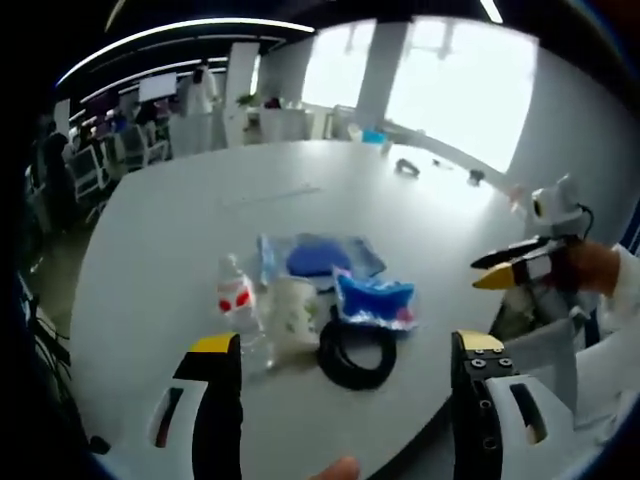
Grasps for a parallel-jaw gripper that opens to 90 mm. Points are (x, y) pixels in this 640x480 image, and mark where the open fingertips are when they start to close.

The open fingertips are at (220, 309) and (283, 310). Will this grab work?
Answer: No

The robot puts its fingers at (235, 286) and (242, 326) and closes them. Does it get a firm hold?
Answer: No

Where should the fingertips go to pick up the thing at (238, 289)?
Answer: [[213, 297], [260, 290]]

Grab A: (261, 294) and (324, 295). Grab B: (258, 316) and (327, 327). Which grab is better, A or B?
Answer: A

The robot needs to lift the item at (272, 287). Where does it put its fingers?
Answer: [[261, 299], [324, 313]]

